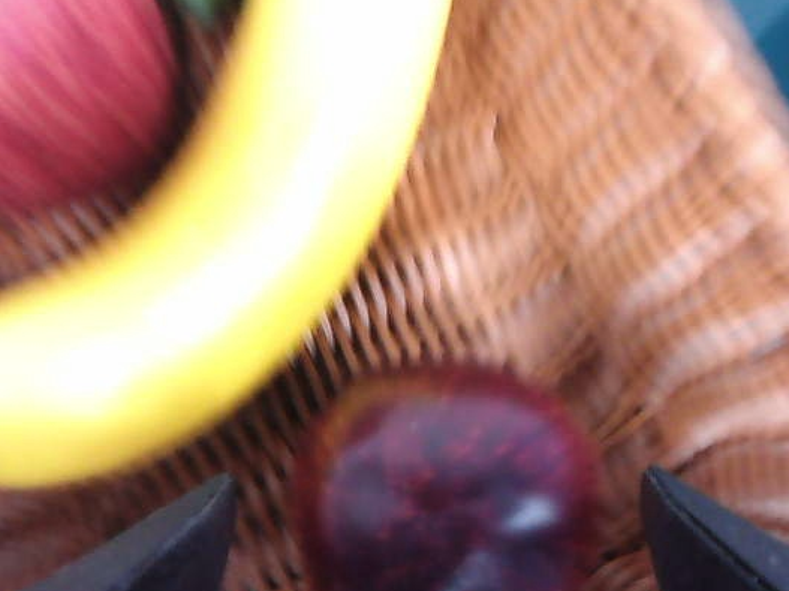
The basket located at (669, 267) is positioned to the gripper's right.
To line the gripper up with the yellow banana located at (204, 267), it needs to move 4.8 centimeters left.
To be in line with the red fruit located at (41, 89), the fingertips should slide 7.6 centimeters left.
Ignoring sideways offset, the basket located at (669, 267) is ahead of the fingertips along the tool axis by 4.6 centimeters.
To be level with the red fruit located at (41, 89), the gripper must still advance 3.1 centimeters.
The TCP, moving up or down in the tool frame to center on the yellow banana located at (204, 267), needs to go 3.4 centimeters up.
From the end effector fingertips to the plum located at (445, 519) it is 0.5 centimeters.
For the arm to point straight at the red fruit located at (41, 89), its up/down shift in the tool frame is 6.8 centimeters up.
